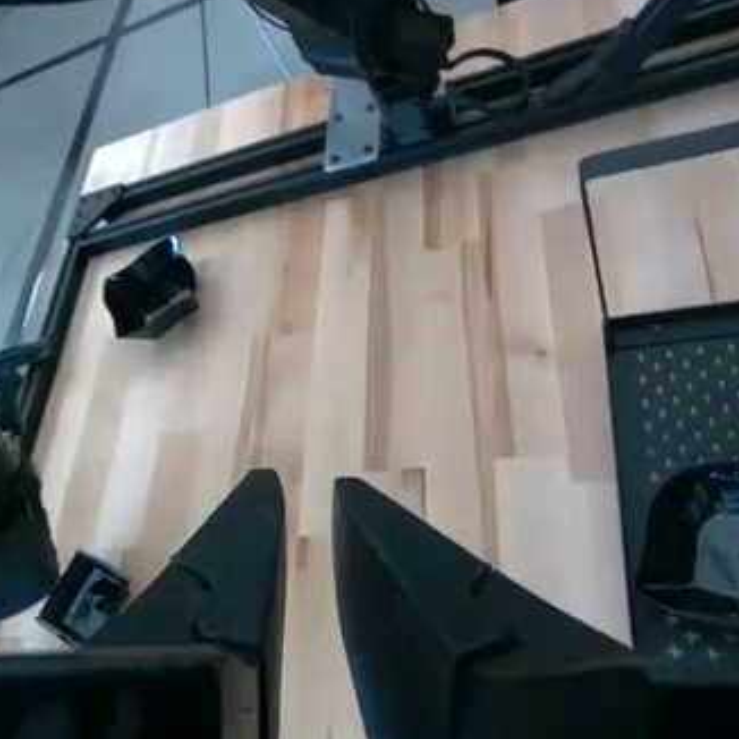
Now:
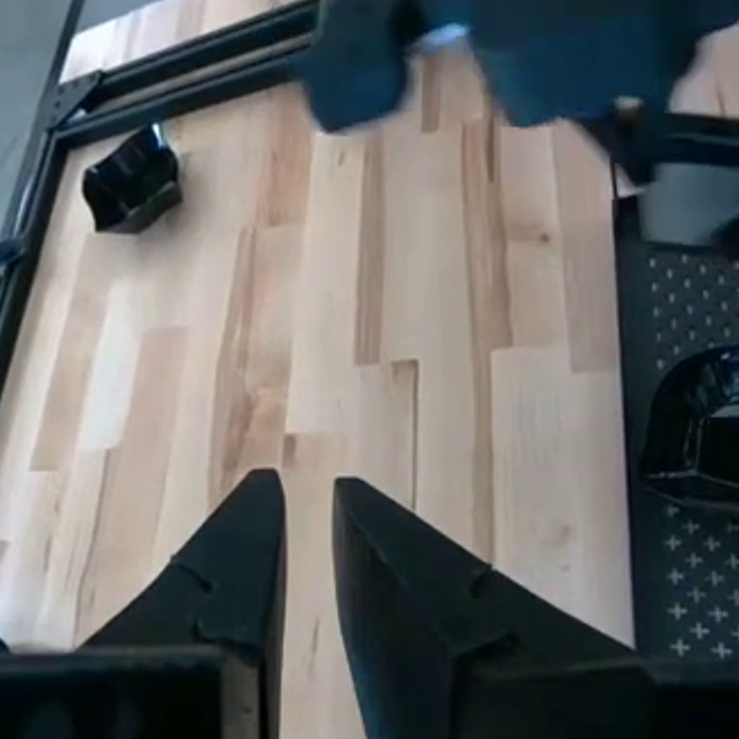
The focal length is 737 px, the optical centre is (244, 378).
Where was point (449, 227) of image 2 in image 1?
[452, 341]
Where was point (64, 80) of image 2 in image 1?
[86, 191]
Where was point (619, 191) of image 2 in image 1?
[609, 310]
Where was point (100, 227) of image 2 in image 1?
[120, 333]
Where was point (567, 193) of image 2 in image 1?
[561, 310]
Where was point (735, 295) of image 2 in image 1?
[721, 412]
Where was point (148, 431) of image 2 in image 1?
[164, 532]
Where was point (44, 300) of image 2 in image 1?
[63, 400]
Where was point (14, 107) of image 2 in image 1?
[28, 201]
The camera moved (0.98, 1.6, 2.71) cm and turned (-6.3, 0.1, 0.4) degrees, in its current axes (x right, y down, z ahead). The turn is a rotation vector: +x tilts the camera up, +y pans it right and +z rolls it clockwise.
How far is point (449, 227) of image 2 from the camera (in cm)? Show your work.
Match in image 1: (452, 341)
Lens distortion: small
Corrected for the turn = (452, 341) rotated by (6.3, -0.1, -0.4) degrees = (453, 258)
Shift in y = 258 - 227 = 31 px
Pixels from centre = 258 - 378 = -120 px
Depth = (focal length * move down - pixels from centre * move ahead) / shift = (737 * 1.6 - (-120) * 2.71) / 31 = (1179.2 - (-325.2)) / 31 = 1504.4 / 31 = 48.5 cm
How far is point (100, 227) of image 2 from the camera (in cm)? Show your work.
Match in image 1: (120, 333)
Lens distortion: small
Corrected for the turn = (120, 333) rotated by (6.3, -0.1, -0.4) degrees = (116, 252)
Shift in y = 252 - 227 = 25 px
Pixels from centre = 252 - 378 = -126 px
Depth = (focal length * move down - pixels from centre * move ahead) / shift = (737 * 1.6 - (-126) * 2.71) / 25 = (1179.2 - (-341.46)) / 25 = 1520.66 / 25 = 60.8 cm
